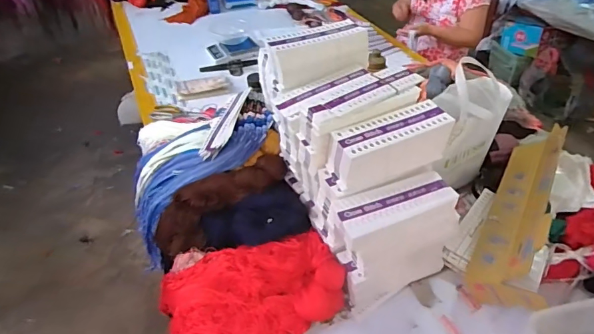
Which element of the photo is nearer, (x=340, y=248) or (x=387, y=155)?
(x=387, y=155)

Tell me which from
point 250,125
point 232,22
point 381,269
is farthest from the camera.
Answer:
point 232,22

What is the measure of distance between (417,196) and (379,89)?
240 millimetres

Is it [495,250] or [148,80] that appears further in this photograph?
[148,80]

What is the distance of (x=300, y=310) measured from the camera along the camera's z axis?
900 millimetres

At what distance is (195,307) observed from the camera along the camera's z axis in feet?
2.964

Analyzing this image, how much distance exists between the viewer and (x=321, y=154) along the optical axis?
0.897 meters

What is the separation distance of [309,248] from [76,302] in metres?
1.209

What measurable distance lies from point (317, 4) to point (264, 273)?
175.8 centimetres

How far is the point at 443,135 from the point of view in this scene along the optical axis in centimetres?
87.8

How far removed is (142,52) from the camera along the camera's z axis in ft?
6.276

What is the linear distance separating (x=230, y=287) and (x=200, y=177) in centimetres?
29.9

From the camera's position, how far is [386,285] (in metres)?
0.967

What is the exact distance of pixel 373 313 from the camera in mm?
949

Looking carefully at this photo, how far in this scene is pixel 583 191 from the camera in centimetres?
101.7

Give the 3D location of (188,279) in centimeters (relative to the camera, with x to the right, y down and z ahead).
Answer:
(-24.7, 25.6, 96.2)

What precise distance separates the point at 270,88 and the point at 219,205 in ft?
1.078

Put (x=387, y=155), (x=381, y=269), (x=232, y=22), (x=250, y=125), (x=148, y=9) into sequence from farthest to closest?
(x=148, y=9) > (x=232, y=22) > (x=250, y=125) > (x=381, y=269) > (x=387, y=155)

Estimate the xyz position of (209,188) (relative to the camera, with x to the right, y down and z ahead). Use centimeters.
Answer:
(-22.0, 5.4, 106.6)

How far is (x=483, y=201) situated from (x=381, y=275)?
0.399 meters

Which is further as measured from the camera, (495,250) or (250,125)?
(250,125)

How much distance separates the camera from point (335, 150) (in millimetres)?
855

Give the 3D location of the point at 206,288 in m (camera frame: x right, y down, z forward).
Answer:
(-0.195, 0.260, 0.908)
